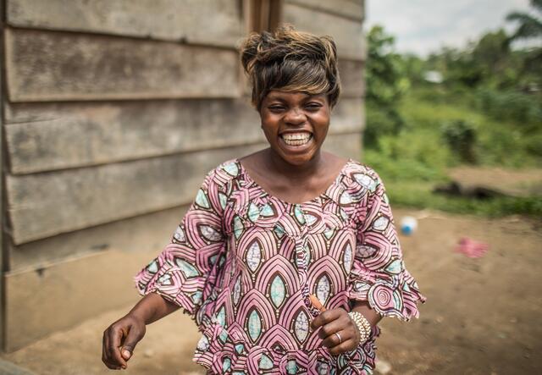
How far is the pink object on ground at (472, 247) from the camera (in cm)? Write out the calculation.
Edge pixels: (457, 242), (486, 252)
Actual size ≈ 29.8 cm
Size in the image = √((486 − 457)² + (252 − 242)²) = 31 px
Focal length ≈ 510 px
Depth = focal length × actual size / size in the image = 510 × 29.8 / 31 = 490.3 cm
